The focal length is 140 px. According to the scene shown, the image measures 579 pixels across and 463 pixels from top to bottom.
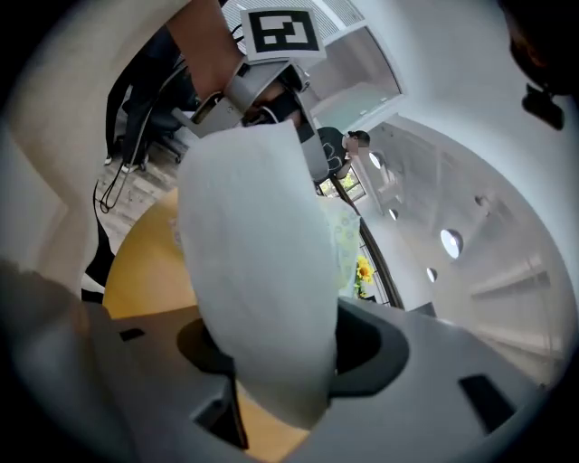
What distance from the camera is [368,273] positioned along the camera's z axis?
0.530 meters

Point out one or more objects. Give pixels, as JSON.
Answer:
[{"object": "packet", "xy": [258, 253]}]

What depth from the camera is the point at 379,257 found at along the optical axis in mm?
804

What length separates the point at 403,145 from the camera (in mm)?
2625

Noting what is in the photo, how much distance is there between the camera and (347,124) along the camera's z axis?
1251 mm

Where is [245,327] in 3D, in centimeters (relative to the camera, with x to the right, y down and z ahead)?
(-2.1, 4.7, 5.4)

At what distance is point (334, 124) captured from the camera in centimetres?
139.1

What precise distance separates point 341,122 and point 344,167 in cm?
66.4

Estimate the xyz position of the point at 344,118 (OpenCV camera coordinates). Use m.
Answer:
(0.668, -1.351, 1.321)

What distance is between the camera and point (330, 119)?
146.3 centimetres

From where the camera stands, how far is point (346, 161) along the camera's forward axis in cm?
121.2

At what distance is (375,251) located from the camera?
2.745ft
